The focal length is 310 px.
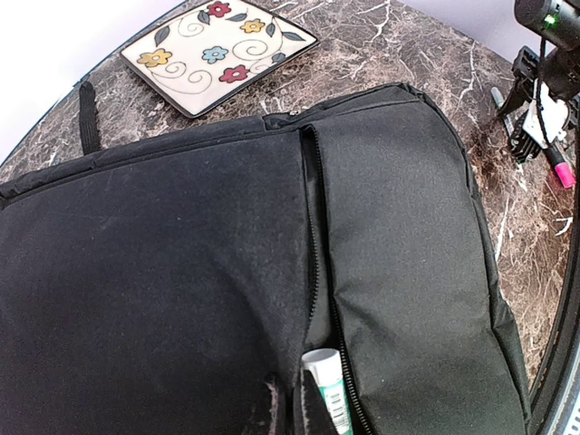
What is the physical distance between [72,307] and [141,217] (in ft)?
0.224

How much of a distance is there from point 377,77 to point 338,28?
11.9 centimetres

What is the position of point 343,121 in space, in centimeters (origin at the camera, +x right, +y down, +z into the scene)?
(3.4, -5.4, 16.6)

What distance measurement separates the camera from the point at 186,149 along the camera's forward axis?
0.180 m

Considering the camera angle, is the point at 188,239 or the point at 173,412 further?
the point at 188,239

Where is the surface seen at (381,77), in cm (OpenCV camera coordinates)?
(13.1, -18.5, 36.5)

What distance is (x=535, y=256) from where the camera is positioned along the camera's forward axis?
27.3 centimetres

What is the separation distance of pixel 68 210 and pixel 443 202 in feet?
0.769

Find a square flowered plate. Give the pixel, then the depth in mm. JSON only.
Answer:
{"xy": [217, 54], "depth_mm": 365}

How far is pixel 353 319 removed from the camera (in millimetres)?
146

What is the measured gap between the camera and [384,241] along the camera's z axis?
0.157 m

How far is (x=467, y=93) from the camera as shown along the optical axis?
362 millimetres

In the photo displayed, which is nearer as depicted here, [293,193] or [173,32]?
[293,193]

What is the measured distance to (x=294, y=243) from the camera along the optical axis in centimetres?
15.2

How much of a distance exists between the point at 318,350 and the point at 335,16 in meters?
0.482

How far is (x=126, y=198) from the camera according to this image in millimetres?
170

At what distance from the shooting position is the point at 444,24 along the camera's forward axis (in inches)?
17.08

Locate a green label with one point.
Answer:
(326, 390)

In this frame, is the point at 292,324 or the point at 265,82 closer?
the point at 292,324
